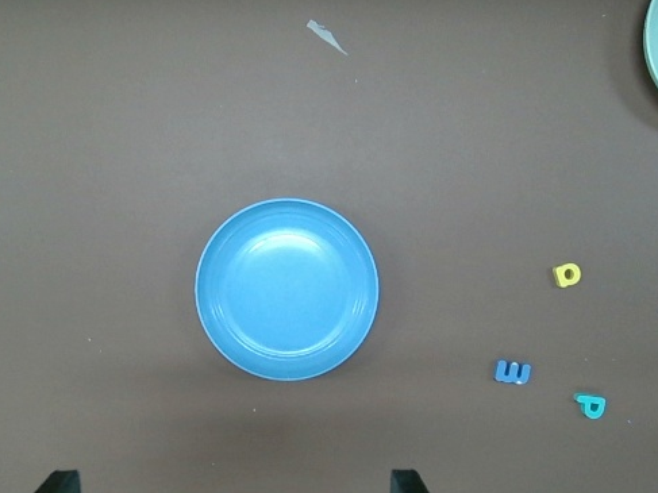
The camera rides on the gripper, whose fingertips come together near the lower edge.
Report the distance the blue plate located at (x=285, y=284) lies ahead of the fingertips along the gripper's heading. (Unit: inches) 16.6 inches.
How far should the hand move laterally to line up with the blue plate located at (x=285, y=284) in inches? 1.0 inches to the right.
